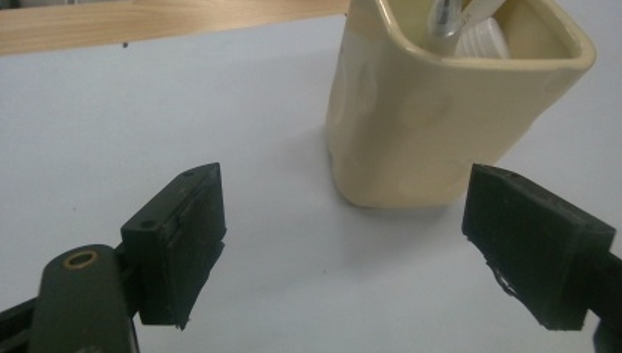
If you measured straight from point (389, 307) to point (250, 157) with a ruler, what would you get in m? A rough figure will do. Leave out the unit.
0.12
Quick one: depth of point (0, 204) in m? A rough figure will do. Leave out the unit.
0.17
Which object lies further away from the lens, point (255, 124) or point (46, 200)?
point (255, 124)
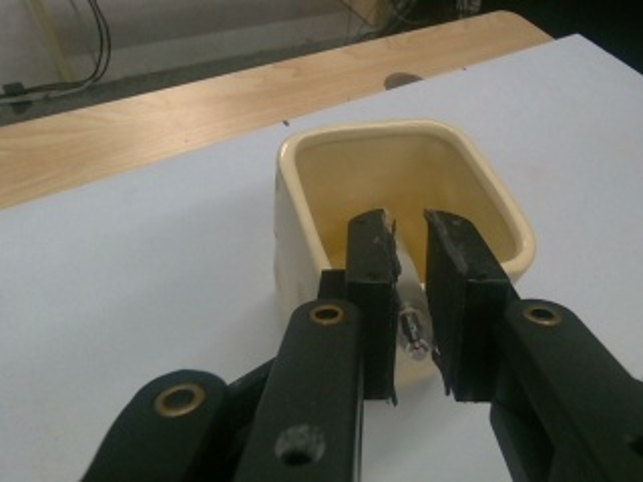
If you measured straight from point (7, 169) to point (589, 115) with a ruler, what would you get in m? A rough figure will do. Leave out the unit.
0.48
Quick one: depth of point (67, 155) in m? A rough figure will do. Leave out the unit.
0.33
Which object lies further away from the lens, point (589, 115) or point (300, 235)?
point (589, 115)
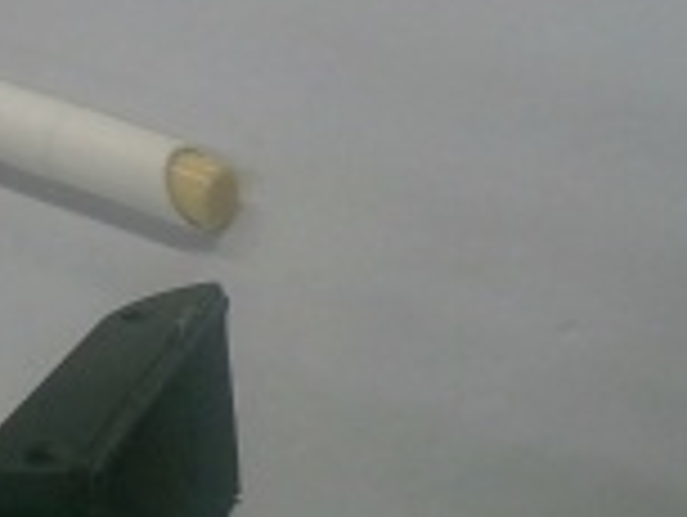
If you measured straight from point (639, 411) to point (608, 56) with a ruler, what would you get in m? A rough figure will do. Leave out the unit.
0.07
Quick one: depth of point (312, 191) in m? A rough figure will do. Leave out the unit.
0.16
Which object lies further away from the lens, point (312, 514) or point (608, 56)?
point (608, 56)
